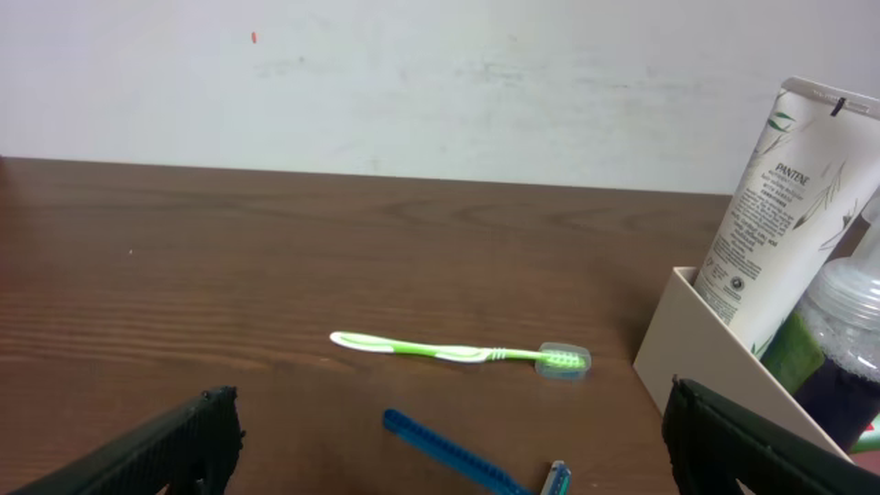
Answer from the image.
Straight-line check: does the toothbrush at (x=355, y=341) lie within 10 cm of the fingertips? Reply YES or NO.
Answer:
NO
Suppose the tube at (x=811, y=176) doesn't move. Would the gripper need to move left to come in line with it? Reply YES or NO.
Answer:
NO
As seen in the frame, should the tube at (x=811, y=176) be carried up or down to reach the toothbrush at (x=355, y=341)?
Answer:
down
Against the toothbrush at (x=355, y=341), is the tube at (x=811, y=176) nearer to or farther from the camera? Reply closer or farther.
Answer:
closer
